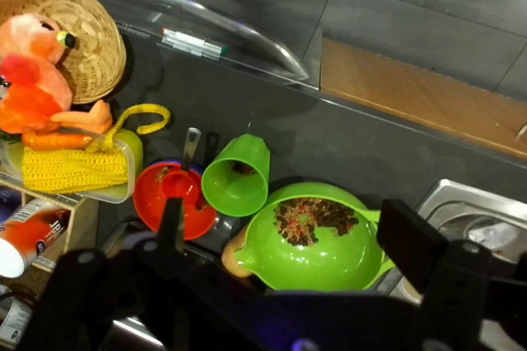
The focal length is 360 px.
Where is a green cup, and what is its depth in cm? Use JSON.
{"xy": [233, 189], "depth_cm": 52.4}
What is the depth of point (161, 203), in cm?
63.5
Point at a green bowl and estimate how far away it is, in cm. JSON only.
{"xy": [341, 264], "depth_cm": 56.6}
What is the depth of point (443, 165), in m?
0.493
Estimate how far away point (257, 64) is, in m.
0.549
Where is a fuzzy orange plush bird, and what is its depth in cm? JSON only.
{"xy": [33, 111], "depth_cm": 46.4}
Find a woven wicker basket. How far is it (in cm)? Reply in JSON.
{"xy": [90, 65], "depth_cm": 54.7}
